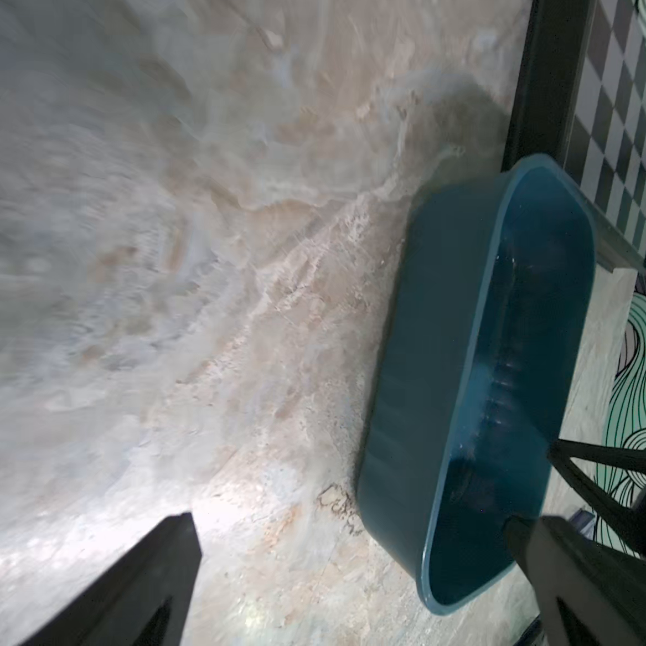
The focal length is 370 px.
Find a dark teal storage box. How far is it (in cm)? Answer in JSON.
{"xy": [512, 351], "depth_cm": 31.4}
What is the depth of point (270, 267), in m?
0.175
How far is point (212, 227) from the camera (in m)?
0.155
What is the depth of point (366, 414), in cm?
23.4
